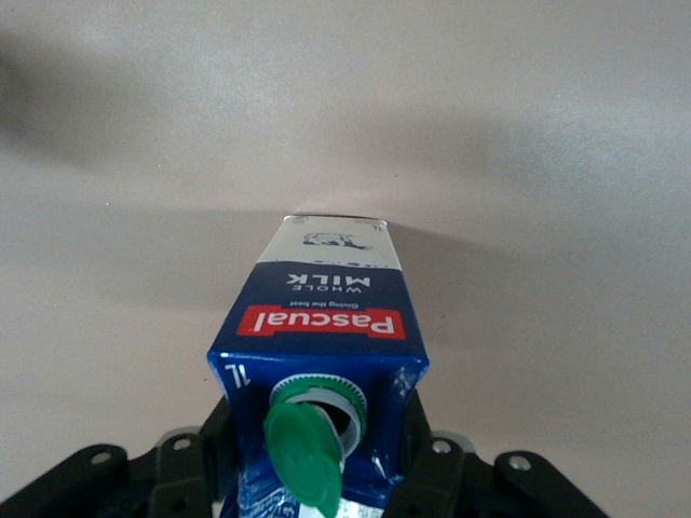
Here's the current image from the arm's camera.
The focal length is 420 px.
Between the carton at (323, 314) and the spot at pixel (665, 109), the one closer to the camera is the carton at (323, 314).
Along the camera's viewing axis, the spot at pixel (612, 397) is 34.6 cm out.
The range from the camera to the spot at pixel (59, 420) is 36.3 cm.
